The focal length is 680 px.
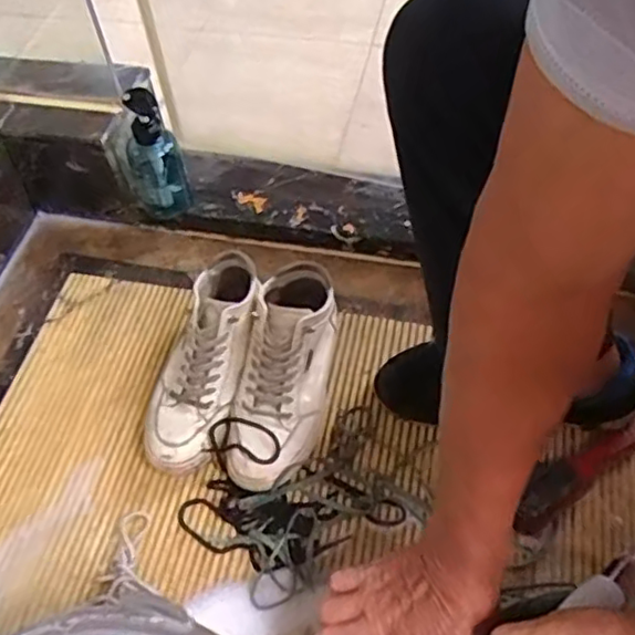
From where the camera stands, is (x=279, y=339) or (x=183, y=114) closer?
(x=279, y=339)

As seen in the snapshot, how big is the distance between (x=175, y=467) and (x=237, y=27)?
789 mm

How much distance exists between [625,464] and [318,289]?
38.0cm

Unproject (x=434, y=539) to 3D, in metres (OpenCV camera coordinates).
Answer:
(0.088, 0.168, 0.526)

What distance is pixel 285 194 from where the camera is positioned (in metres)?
0.951

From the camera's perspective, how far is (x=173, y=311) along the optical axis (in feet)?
2.787

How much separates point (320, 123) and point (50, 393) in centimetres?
56.3

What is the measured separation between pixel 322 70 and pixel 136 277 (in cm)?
48.5

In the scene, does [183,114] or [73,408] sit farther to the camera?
[183,114]

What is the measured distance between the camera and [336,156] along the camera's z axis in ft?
3.298

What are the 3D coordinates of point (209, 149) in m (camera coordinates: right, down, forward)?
(-0.162, -0.251, 1.010)

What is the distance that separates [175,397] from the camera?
0.726m

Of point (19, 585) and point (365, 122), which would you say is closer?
point (19, 585)

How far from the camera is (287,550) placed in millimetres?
667

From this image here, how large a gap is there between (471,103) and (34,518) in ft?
1.921

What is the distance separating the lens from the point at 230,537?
0.689 metres

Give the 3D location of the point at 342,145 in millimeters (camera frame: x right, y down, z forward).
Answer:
(37, -257, 1009)

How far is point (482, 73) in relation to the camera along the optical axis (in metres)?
0.486

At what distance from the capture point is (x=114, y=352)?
824 mm

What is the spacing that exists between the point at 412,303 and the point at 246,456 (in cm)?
29.7

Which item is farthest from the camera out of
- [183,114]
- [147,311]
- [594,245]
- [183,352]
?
[183,114]

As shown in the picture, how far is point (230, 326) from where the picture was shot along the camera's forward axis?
71.7 cm

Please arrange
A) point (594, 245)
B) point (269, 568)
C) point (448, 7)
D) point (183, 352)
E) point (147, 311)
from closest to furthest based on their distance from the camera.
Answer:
point (594, 245)
point (448, 7)
point (269, 568)
point (183, 352)
point (147, 311)
